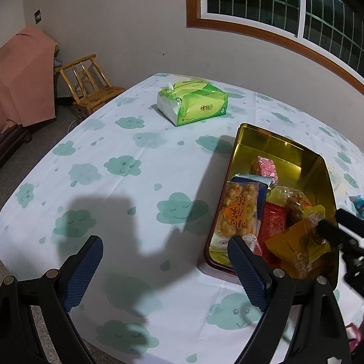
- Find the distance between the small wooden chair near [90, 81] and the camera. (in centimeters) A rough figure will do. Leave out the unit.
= 118
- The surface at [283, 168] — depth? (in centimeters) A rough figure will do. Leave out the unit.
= 28
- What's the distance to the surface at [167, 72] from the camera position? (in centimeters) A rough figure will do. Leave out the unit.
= 115
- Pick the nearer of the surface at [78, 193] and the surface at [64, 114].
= surface at [78, 193]
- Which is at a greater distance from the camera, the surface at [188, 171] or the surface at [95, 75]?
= surface at [95, 75]
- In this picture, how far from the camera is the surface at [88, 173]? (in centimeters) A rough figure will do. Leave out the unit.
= 26
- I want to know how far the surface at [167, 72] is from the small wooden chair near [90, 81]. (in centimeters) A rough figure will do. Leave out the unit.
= 69
